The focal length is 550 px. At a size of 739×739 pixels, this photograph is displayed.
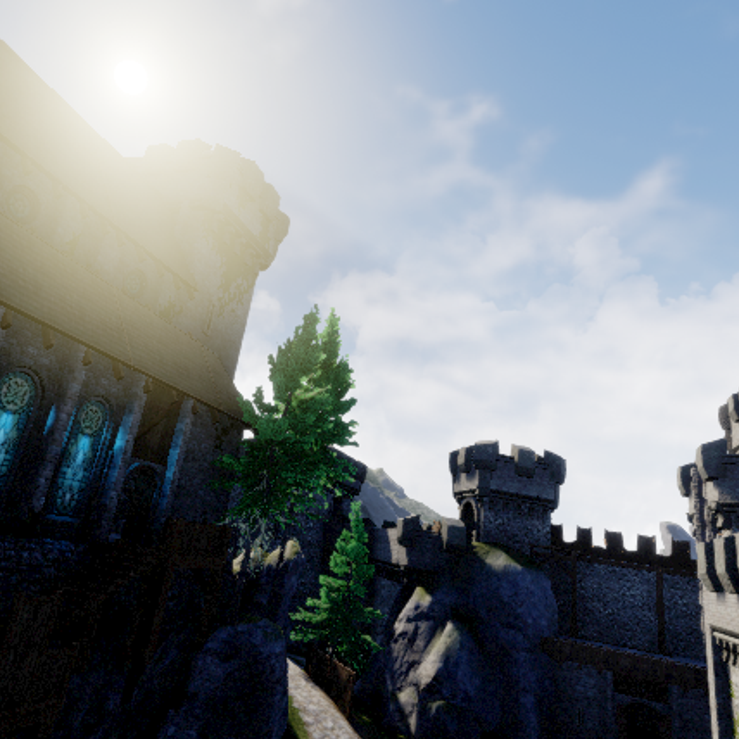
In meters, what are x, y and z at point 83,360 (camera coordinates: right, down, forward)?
(-9.04, -0.32, 16.88)

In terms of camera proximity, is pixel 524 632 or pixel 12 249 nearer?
pixel 12 249

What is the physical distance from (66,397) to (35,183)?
824cm

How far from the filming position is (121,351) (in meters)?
18.7

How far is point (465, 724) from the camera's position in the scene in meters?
30.2

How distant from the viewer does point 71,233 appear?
20.0m

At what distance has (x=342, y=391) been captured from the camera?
99.5 feet

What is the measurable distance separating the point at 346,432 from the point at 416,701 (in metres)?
15.5

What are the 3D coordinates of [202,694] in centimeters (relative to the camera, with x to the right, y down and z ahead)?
(-553, 1063, 1843)

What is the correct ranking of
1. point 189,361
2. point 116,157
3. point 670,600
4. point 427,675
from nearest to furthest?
1. point 189,361
2. point 116,157
3. point 427,675
4. point 670,600

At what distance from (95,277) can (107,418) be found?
5.29 meters

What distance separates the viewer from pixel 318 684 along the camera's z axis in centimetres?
3251

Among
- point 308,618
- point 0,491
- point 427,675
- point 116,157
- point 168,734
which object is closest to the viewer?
point 0,491

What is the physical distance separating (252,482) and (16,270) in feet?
42.4

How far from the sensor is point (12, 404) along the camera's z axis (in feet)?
50.1

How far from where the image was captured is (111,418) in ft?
61.5

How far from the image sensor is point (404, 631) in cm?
3549

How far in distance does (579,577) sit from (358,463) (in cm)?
2500

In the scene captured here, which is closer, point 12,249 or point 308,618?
point 12,249

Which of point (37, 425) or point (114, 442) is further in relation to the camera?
point (114, 442)

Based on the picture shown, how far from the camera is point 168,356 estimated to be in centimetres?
2194

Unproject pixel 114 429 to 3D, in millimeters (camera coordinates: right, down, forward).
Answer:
(-8954, 2060, 18935)

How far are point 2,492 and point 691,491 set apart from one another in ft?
128
